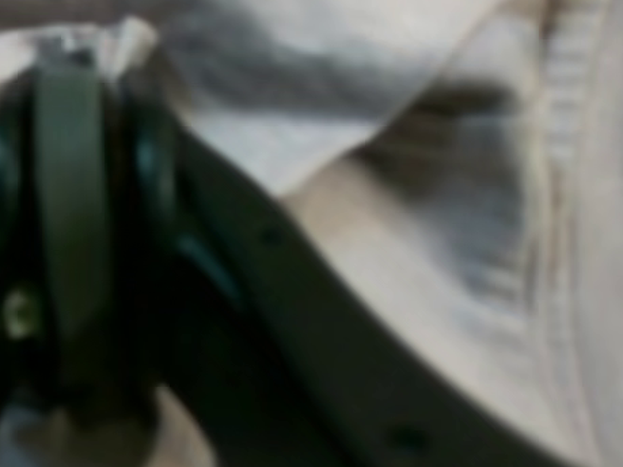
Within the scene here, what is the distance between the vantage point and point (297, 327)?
0.072m

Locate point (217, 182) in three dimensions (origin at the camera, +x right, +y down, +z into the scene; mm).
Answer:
(-11, -6, 91)

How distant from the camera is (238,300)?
7.8 centimetres

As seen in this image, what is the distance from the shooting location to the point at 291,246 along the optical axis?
0.083 meters

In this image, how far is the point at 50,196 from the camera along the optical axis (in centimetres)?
8.7

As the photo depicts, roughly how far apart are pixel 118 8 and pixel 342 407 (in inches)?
2.80

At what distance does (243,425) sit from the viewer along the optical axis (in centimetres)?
8.1

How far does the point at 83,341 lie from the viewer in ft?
0.297

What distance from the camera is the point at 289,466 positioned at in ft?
0.238

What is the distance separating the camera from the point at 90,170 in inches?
3.50

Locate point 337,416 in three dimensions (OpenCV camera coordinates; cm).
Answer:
(0.2, 1.5, 6.4)

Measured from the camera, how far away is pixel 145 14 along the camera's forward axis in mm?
108

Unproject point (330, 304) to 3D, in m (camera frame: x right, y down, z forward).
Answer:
(0.001, 0.007, 0.076)
